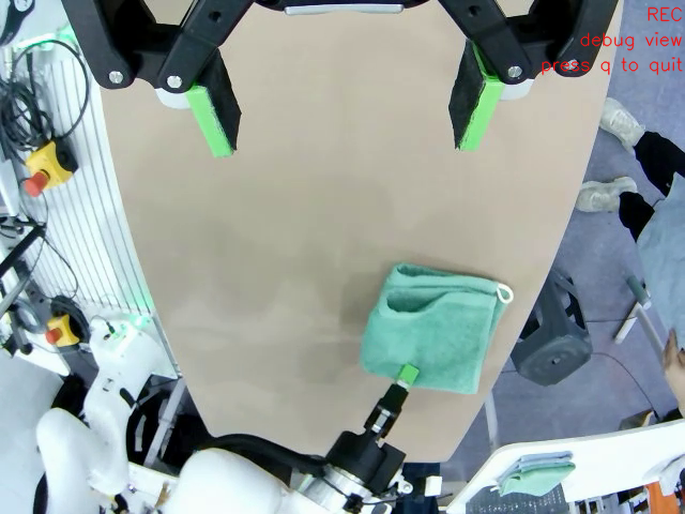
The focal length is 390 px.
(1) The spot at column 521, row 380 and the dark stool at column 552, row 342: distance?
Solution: 897 millimetres
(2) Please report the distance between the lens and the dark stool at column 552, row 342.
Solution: 1223 millimetres
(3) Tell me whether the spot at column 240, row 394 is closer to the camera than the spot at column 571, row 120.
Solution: no
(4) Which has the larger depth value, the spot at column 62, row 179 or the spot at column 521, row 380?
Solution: the spot at column 521, row 380
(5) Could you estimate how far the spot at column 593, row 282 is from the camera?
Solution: 1548 millimetres
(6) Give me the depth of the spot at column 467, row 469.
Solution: 2623 millimetres
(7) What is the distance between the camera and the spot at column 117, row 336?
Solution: 802 millimetres
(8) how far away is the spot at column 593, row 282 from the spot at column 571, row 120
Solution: 1525 millimetres
